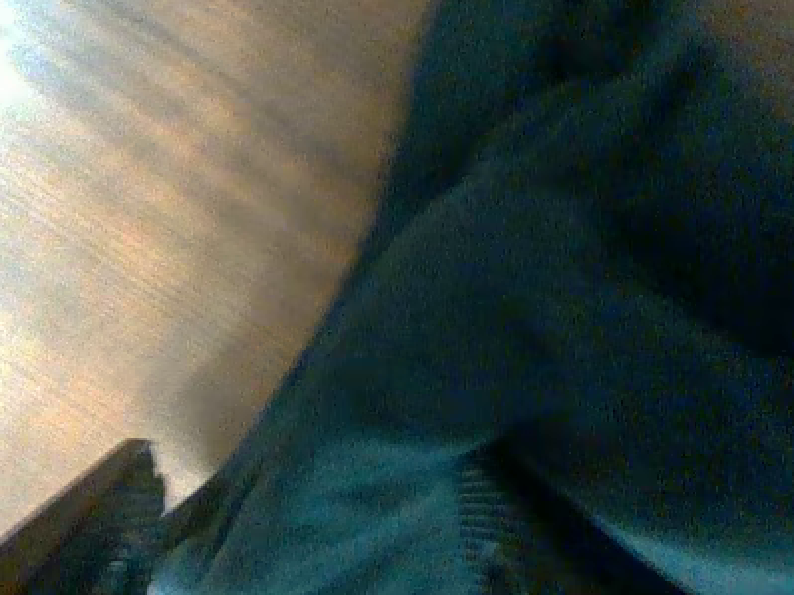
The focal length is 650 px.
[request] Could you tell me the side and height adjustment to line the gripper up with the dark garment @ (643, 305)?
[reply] 2 inches to the right, then 1 inch up
